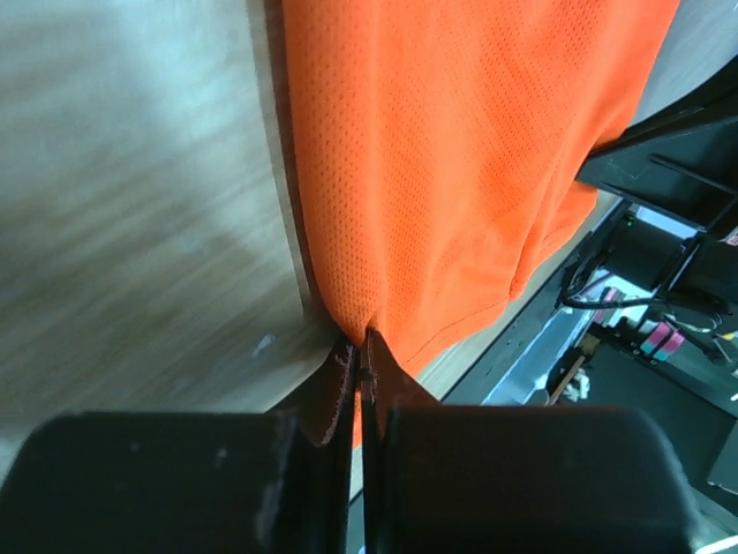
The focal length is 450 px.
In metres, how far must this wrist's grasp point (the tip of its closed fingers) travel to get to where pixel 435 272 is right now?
0.036

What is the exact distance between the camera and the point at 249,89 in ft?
0.243

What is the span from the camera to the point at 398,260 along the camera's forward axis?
5.37 inches

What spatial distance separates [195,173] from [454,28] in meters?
0.069

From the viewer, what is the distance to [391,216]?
0.401 ft

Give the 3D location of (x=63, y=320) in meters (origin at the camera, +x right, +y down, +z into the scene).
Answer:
(-0.048, 0.006, 0.070)

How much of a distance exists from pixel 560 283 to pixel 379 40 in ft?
1.282

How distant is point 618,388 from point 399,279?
15.917ft

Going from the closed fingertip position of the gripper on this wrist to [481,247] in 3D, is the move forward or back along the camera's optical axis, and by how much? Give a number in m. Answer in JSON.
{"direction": "forward", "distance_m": 0.039}

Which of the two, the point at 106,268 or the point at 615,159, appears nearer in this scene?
the point at 106,268

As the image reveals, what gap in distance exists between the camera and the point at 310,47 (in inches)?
2.93

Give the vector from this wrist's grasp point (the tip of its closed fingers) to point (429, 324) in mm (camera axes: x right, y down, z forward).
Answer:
(27, 0, 33)

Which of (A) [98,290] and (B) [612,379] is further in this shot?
(B) [612,379]

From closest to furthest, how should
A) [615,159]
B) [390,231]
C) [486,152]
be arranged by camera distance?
[390,231]
[486,152]
[615,159]

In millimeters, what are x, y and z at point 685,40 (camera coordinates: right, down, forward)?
(218, -165, 310)

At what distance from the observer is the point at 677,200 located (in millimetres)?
248

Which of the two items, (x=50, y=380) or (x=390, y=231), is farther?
(x=390, y=231)

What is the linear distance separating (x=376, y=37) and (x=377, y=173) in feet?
0.100

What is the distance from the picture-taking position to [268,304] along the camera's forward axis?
0.356 ft

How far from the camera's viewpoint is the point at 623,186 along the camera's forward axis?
0.245 meters

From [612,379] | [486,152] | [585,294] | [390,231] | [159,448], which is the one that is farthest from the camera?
[612,379]

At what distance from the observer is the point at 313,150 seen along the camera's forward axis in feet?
0.287

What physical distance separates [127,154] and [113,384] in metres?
0.045

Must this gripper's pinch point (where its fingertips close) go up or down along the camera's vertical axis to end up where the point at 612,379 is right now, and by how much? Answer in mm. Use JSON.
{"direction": "down", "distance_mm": 932}

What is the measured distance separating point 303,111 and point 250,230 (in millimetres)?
26

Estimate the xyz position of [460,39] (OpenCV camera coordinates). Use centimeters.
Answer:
(2.2, -5.7, 10.8)

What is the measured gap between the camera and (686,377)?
4.141 meters
